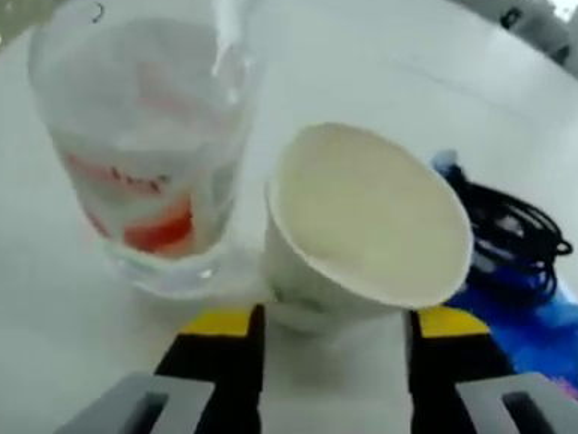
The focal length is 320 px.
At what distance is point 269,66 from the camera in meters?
0.347

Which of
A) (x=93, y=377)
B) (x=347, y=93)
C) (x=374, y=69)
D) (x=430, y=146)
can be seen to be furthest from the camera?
(x=374, y=69)

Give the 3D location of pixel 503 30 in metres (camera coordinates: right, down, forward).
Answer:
(0.551, -0.474, 0.585)

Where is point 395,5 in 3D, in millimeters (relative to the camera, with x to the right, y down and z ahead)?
(223, -458, 556)

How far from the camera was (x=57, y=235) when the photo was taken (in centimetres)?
20.2

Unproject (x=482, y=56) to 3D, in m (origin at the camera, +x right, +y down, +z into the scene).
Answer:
(0.346, -0.284, 0.445)

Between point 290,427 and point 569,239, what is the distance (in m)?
0.297

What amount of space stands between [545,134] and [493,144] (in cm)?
12.9

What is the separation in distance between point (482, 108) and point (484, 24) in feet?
1.587

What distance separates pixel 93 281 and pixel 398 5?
28.65 inches

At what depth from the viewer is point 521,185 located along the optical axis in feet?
0.862

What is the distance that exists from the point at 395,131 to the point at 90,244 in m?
0.288

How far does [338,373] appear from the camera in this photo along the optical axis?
0.169 metres

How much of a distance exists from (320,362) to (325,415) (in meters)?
0.033

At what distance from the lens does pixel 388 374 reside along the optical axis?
0.168 m

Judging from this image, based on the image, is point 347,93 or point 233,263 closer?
point 233,263

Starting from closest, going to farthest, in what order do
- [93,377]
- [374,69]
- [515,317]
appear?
1. [93,377]
2. [515,317]
3. [374,69]

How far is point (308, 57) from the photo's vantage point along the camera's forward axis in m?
0.367

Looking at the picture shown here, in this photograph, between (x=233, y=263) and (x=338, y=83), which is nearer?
(x=233, y=263)

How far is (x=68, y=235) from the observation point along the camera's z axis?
0.669 feet

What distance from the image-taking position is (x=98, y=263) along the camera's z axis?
0.196 metres

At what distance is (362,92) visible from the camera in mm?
330

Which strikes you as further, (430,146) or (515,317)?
(430,146)
